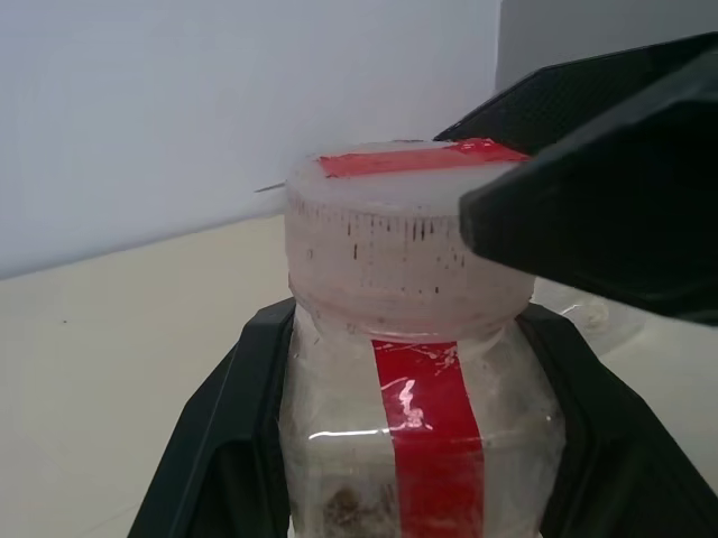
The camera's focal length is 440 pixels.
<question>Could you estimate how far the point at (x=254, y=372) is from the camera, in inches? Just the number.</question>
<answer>2.6</answer>
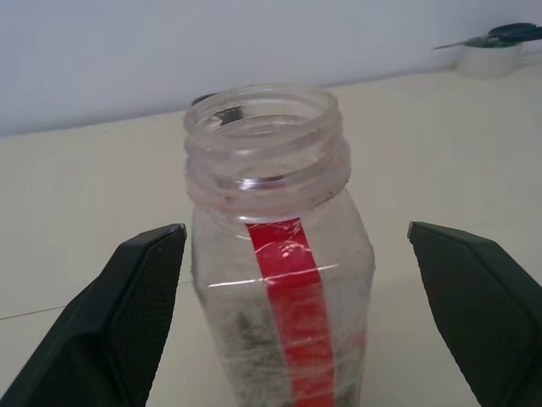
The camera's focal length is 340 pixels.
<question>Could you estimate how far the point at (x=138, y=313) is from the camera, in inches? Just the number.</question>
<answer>2.6</answer>
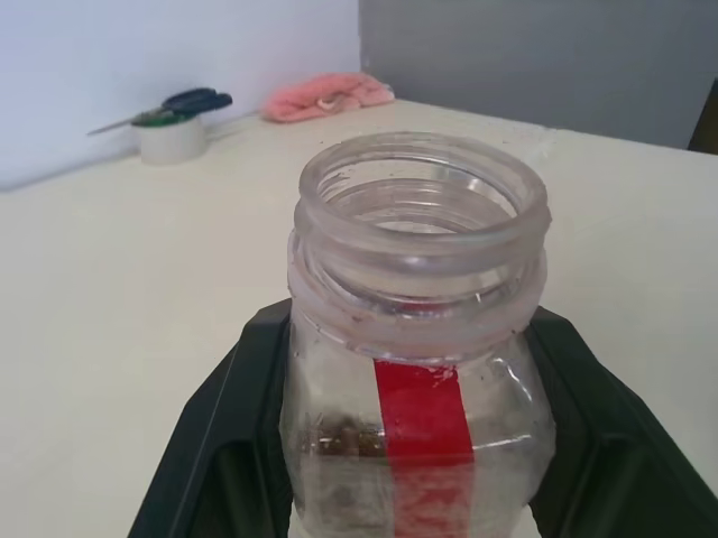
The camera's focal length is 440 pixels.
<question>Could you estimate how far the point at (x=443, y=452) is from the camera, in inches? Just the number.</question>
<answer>2.4</answer>
